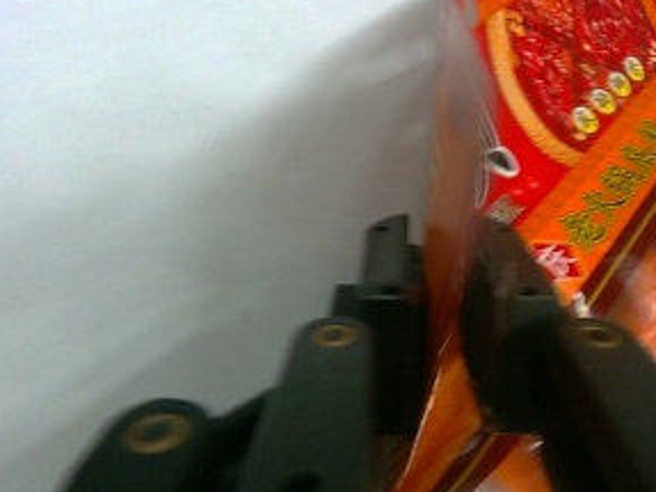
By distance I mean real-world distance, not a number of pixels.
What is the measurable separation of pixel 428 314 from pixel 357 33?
93mm

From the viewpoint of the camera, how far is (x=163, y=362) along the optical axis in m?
0.098

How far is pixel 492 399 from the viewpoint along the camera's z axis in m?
0.073

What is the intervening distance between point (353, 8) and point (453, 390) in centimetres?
11.6

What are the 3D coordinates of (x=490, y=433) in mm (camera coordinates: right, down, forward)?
(26, 30, 76)

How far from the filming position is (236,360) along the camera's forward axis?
0.100 meters

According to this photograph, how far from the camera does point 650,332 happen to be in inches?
3.45

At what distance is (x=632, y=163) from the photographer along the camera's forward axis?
112mm

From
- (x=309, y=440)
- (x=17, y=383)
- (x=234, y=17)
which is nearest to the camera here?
(x=309, y=440)

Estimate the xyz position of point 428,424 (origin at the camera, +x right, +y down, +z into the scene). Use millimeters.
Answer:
(16, 28, 77)

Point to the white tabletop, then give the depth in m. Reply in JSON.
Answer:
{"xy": [136, 140], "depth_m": 0.116}

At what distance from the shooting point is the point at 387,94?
0.444ft

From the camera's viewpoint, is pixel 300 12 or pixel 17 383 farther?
pixel 300 12

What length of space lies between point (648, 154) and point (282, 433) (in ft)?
0.369

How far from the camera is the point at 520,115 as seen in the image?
11.2cm

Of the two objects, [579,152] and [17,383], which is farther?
[579,152]

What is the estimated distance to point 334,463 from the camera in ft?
0.163

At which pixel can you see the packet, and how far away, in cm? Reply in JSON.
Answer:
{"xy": [581, 140], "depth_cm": 11.6}
